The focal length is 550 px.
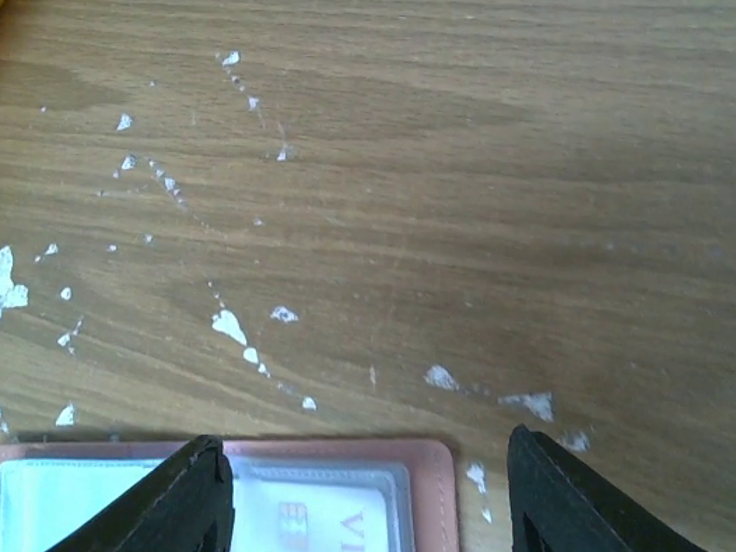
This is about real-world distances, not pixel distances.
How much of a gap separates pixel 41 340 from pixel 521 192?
169mm

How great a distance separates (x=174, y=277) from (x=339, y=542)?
0.095m

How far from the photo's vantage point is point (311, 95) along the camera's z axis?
0.166 meters

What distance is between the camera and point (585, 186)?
137mm

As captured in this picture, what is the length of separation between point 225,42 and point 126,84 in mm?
41

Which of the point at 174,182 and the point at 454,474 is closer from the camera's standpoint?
the point at 454,474

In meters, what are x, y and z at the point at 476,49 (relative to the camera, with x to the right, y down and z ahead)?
(0.030, -0.062, 0.150)

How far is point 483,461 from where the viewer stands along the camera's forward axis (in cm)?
13.8

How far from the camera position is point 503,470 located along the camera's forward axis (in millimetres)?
136

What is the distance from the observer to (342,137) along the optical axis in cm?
16.1

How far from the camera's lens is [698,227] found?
127 mm

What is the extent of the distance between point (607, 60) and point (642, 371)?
78 mm

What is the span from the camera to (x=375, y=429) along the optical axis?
0.486 feet

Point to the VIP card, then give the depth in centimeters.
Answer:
(318, 534), 13.6 centimeters

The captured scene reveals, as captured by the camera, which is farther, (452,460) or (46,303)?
(46,303)

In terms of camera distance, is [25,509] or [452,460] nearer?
[452,460]

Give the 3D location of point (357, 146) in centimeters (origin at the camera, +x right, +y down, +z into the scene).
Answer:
(-0.3, -3.8, 15.9)

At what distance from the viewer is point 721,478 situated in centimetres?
12.1
